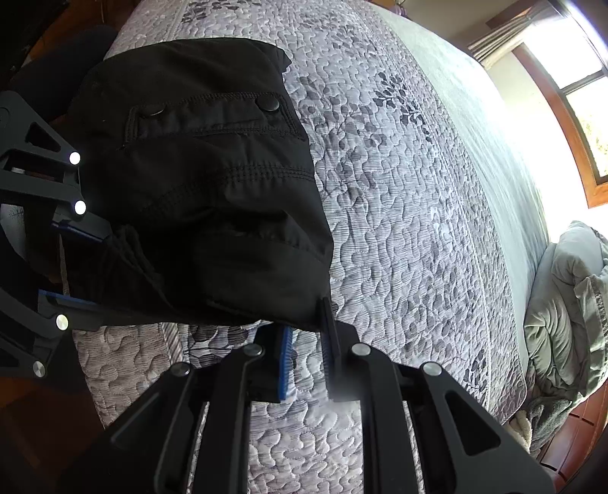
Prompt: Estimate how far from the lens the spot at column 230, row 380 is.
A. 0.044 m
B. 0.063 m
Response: B

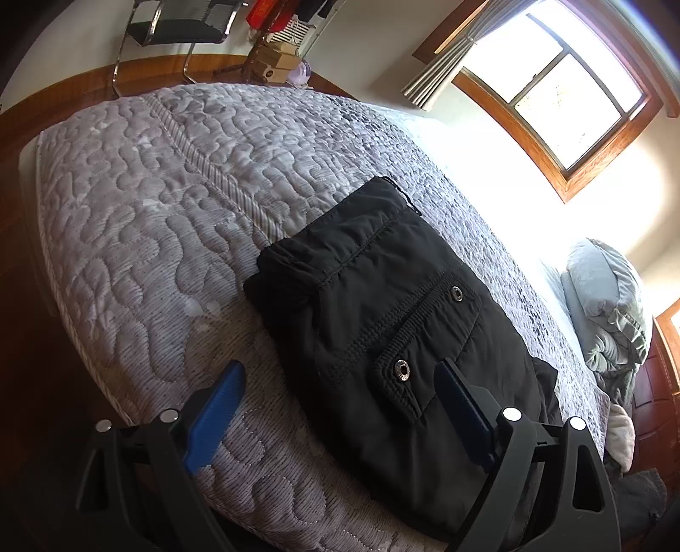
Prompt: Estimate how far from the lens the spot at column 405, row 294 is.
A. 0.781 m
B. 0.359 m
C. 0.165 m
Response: C

